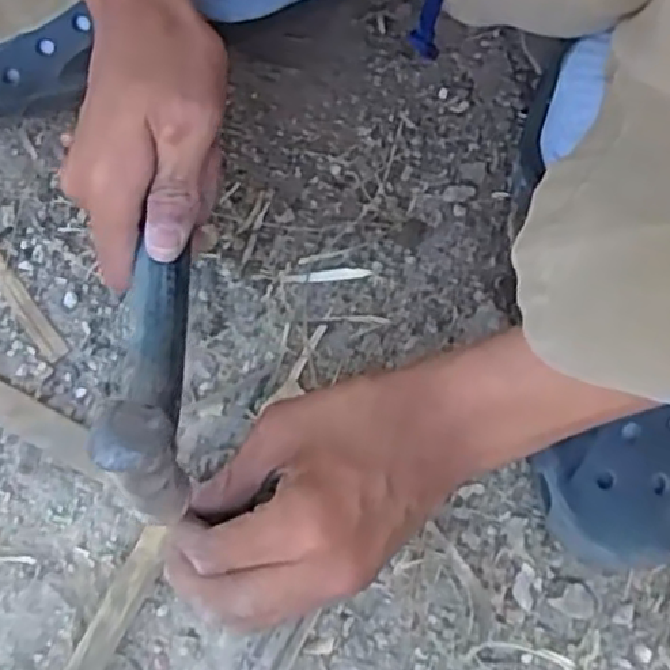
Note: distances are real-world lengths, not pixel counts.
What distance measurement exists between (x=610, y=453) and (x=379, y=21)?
28.7 centimetres

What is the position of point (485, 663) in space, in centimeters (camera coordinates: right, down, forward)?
(7.0, 15.4, 44.1)

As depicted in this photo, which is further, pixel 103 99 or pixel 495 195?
pixel 495 195

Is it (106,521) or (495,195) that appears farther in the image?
(495,195)

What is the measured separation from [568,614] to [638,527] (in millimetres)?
65

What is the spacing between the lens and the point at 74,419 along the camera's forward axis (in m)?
0.45

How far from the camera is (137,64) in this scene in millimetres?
382

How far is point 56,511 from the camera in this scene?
0.44 m

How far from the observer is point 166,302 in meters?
0.38

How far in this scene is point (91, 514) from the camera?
444mm

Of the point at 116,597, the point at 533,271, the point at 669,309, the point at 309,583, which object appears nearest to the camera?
the point at 669,309

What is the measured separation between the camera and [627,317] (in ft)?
0.88

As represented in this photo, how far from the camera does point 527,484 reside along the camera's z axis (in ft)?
1.51

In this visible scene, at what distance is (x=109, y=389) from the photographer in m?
0.46

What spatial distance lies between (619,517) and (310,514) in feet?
0.47

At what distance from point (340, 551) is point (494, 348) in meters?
0.11

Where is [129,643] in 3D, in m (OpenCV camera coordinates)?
(-0.099, 0.146, 0.429)

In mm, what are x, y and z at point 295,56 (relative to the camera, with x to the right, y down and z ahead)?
(-24, -171, 521)

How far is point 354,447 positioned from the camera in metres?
0.39

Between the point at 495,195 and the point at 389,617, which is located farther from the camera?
the point at 495,195

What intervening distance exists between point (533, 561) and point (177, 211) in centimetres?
24.2

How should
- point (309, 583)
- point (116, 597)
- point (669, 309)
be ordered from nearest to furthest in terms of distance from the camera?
point (669, 309)
point (309, 583)
point (116, 597)

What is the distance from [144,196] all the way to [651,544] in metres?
0.27
